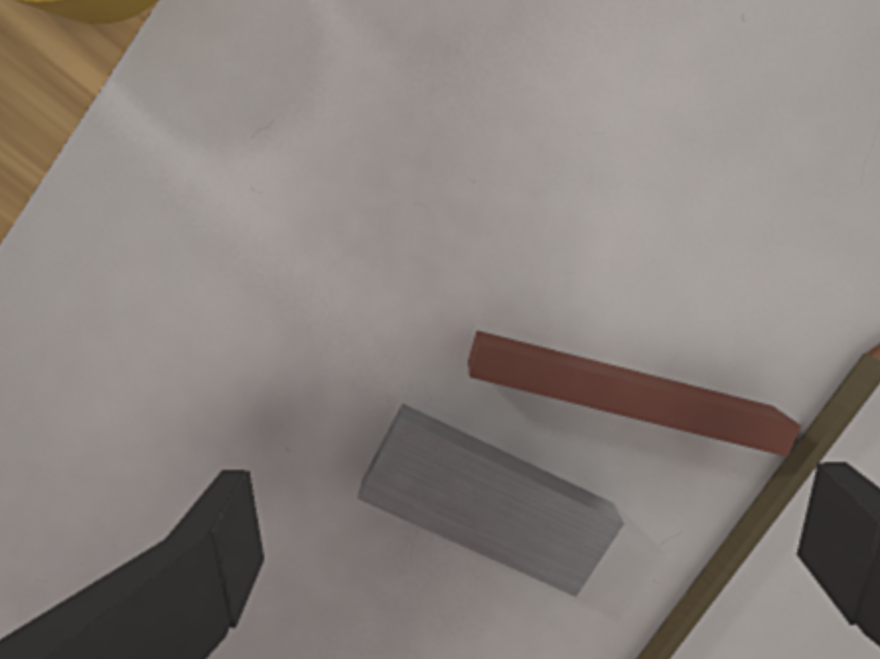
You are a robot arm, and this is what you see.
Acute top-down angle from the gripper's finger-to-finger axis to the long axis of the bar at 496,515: 28°
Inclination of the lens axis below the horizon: 75°
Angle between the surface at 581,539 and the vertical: 90°
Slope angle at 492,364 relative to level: 0°
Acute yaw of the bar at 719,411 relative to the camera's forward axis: 77°
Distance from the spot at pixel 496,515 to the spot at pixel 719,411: 6.5 cm
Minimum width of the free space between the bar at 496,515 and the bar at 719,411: 1.9 cm
